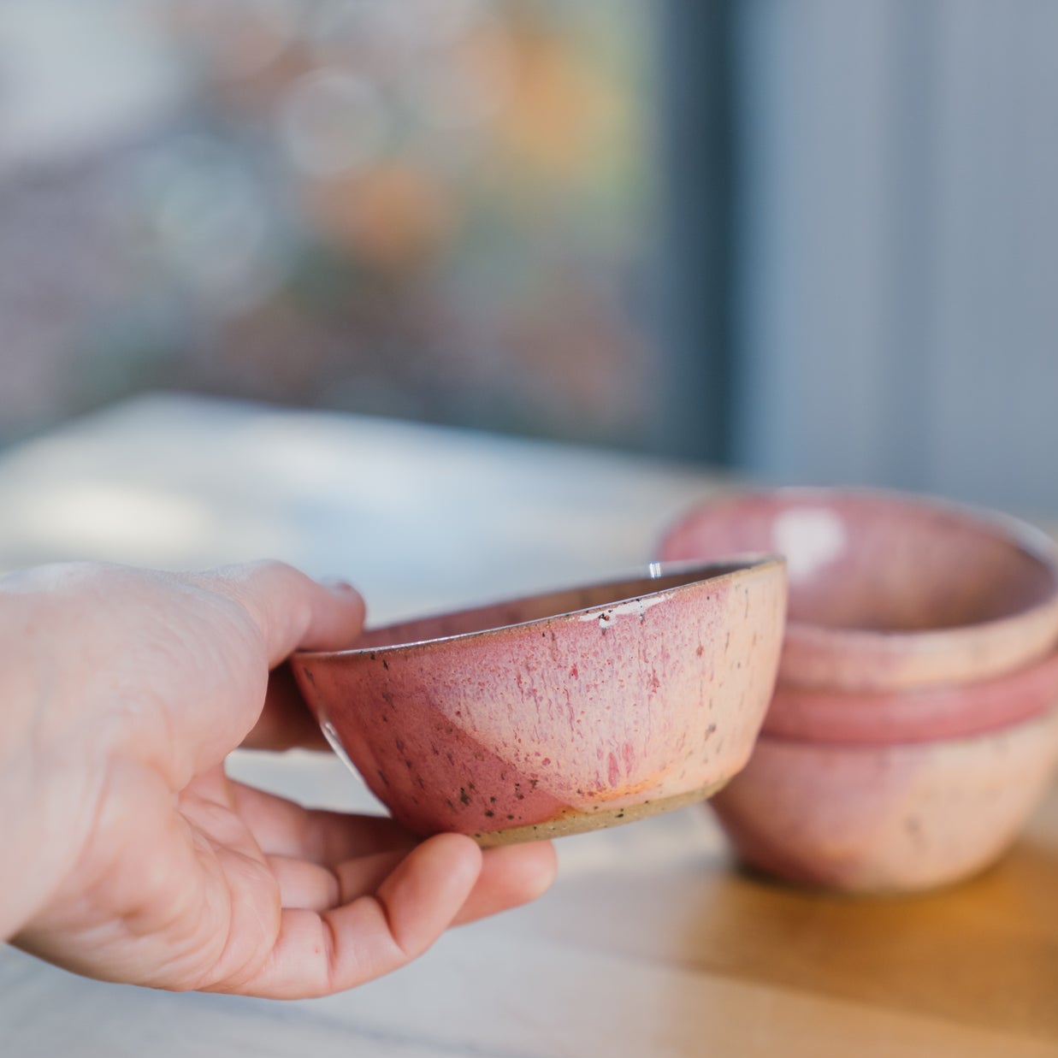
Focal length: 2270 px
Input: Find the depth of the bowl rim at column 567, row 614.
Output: About 0.476 m
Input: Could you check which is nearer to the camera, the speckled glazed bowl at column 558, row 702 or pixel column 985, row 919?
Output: The speckled glazed bowl at column 558, row 702
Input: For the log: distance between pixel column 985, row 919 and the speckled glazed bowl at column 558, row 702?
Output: About 0.169 m
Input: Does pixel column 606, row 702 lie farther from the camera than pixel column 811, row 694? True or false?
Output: False
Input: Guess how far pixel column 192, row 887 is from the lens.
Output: About 0.475 m
